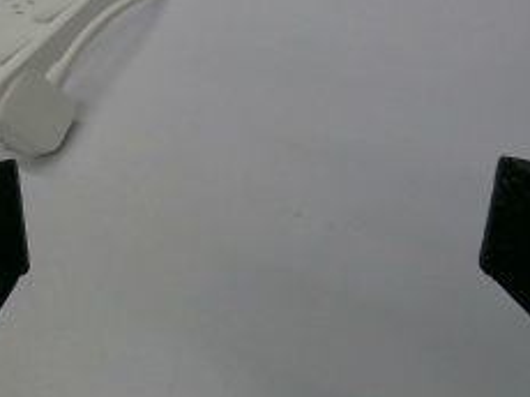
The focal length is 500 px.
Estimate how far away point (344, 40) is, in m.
0.29
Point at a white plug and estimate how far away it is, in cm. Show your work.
Location: (31, 118)
Opposite edges: (14, 146), (53, 86)
Apparent size = sqrt((53 - 14)^2 + (146 - 86)^2) = 72 px
Actual size: about 3.7 cm
Depth = focal length * actual size / apparent size = 500 * 3.7 / 72 = 25.7 cm
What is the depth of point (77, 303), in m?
0.20
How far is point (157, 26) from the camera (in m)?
0.34
